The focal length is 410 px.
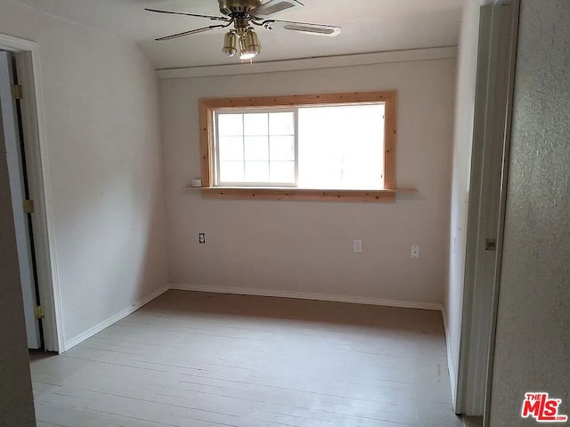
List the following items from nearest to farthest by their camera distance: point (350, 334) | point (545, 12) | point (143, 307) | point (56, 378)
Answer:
point (545, 12)
point (56, 378)
point (350, 334)
point (143, 307)

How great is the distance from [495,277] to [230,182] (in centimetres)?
315

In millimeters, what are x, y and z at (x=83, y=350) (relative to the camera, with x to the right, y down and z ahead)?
(-1487, 1015, 3020)

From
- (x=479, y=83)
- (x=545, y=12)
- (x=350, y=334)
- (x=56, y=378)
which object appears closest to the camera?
(x=545, y=12)

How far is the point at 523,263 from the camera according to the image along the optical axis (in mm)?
1029

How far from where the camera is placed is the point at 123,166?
141 inches

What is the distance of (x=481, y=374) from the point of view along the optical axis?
2137mm

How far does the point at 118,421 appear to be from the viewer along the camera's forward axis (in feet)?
7.23

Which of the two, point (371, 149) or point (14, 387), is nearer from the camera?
point (14, 387)

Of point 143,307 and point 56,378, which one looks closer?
point 56,378

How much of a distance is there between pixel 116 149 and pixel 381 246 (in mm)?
2496

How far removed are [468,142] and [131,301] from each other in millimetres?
3099

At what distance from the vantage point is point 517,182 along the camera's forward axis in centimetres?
110

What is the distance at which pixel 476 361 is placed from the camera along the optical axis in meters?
2.13

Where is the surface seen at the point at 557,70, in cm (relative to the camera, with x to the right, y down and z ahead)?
(56, -29, 83)

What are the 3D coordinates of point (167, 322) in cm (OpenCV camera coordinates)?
(-100, 94, 351)

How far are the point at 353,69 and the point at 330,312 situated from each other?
2.17m

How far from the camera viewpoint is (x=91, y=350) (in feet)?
9.89

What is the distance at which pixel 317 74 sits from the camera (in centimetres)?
372

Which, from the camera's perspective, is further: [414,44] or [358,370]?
[414,44]

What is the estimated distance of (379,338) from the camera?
314 cm

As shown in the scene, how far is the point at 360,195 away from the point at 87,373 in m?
2.54

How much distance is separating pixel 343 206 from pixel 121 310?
220 cm
